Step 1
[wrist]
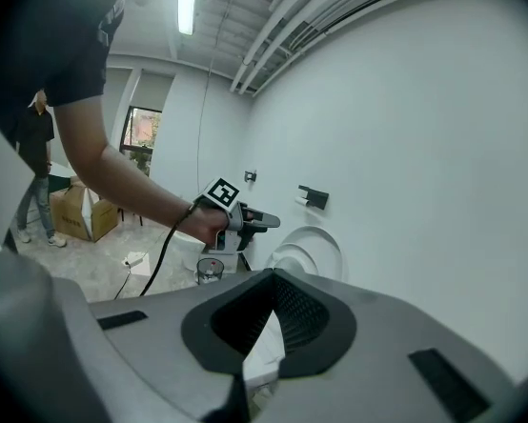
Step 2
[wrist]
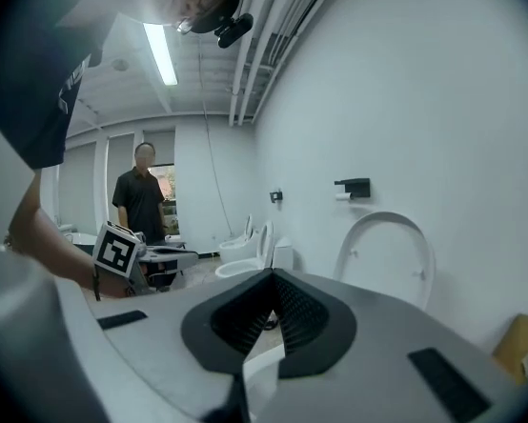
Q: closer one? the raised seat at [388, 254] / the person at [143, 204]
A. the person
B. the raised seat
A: B
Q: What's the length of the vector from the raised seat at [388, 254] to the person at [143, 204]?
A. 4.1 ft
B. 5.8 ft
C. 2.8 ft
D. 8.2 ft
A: B
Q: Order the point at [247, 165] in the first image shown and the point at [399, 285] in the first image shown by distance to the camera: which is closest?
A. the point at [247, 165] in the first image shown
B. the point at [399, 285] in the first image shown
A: B
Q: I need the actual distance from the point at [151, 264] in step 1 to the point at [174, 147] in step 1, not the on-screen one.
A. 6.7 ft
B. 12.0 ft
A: A
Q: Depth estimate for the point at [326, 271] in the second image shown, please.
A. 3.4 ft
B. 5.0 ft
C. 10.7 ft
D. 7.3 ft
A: A
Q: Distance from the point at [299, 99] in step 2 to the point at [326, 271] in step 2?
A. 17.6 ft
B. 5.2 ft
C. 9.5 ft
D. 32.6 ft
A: B
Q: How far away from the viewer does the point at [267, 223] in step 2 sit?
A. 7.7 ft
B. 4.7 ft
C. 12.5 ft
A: B
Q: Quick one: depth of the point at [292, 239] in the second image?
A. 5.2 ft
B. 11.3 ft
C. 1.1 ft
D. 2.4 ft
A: A
